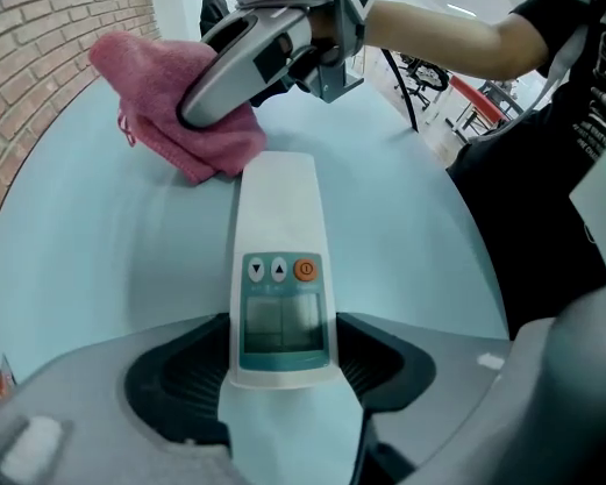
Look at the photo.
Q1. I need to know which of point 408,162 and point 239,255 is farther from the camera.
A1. point 408,162

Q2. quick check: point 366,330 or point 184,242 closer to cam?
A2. point 366,330

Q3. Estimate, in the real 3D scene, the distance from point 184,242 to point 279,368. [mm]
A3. 99 millimeters

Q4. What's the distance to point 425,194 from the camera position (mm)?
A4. 169 millimeters

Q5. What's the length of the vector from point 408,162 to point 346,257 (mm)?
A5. 156 millimeters

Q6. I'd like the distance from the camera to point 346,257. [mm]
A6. 126 millimeters

